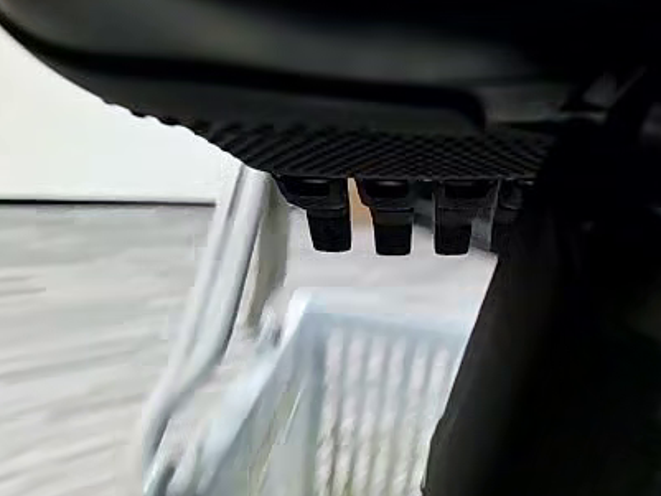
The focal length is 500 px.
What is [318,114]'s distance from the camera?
0.226ft

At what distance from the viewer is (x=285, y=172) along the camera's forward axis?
0.098 m

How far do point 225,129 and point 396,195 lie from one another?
61 mm

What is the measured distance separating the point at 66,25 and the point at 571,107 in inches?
2.09

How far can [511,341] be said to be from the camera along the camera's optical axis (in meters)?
0.060

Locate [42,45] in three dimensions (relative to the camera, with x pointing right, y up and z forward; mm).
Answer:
(-30, 21, 63)

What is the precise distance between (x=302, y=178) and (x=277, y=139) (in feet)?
0.144

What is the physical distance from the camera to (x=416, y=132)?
7.0cm

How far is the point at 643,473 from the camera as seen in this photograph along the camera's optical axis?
0.052 m

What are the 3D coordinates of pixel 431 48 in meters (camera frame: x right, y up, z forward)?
(0.010, 0.020, 0.052)

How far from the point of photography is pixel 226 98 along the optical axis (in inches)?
2.61

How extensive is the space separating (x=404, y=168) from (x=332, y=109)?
0.088 ft

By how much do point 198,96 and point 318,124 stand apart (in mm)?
15

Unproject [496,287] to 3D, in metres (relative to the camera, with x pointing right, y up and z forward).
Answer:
(0.023, -0.005, 0.066)

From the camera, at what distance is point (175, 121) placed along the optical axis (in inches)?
3.00

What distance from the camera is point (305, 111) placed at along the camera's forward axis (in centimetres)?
6.8

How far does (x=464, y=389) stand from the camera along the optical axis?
74 millimetres

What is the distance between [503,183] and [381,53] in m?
0.062
